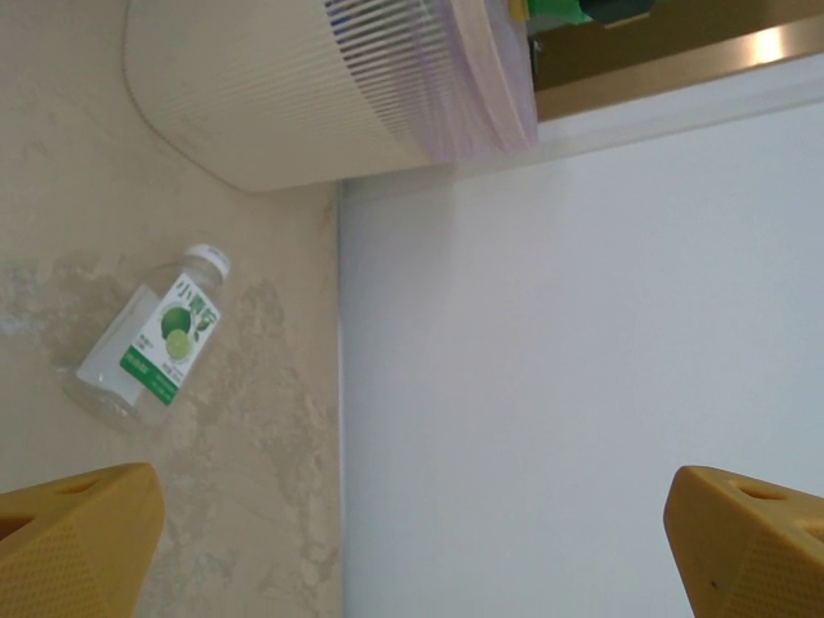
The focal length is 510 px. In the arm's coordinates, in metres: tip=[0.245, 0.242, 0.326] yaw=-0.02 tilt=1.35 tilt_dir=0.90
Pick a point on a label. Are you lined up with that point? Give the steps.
Label: at (164, 350)
Where the gripper would land if lowered vertically: left of the image
Error right in the image ≈ 0.171 m
Error up in the image ≈ 0.114 m
Image right, in the arm's axes = (cos(yaw), sin(yaw)) = (cos(-0.02), sin(-0.02)) = (1.000, -0.020)
Image up, in the arm's axes = (-sin(yaw), cos(yaw)) = (0.020, 1.000)
Move = error right × image right + error up × image up = 0.171 × (1.000, -0.020) + 0.114 × (0.020, 1.000) = (0.173, 0.111) m
Target = tip + move = (0.245, 0.242) + (0.173, 0.111) = (0.418, 0.353) m
Distance to move = √(0.173² + 0.111²) = 0.206 m
Lined up (within 0.02 m)? 0.206 ≥ 0.02, so no
